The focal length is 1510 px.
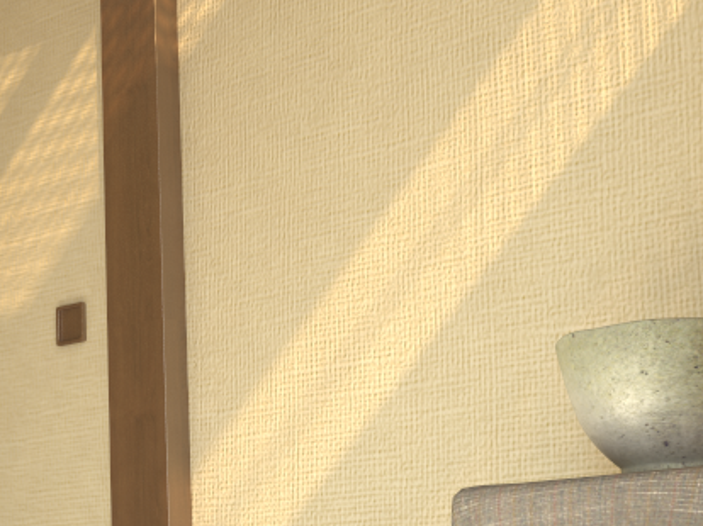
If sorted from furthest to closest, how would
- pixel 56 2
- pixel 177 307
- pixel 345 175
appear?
pixel 56 2 → pixel 177 307 → pixel 345 175

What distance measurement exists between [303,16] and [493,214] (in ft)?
2.41

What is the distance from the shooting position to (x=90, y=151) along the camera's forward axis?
3894 millimetres

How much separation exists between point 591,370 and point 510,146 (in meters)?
0.93

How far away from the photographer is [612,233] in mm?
2907

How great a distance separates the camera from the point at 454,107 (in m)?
3.19

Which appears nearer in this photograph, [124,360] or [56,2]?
[124,360]

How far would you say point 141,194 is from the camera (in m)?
3.64

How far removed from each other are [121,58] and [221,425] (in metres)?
0.95

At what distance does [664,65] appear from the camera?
114 inches

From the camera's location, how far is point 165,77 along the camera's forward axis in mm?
3683

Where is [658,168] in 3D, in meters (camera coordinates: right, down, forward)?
(0.59, -0.18, 2.86)

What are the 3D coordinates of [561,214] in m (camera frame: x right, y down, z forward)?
(0.42, -0.10, 2.99)

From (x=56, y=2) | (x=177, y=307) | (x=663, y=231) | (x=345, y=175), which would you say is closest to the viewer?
(x=663, y=231)

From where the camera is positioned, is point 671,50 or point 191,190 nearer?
point 671,50

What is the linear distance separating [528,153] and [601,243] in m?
0.26

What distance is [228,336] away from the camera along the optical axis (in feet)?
11.5

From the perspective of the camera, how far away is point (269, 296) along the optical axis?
11.3 feet

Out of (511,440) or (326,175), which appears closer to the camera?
(511,440)

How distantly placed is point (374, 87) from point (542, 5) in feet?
1.46

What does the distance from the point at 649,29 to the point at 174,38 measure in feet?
4.26

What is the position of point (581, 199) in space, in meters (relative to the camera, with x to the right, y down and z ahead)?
(0.45, -0.13, 2.96)

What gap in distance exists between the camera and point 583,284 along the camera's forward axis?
9.62 feet
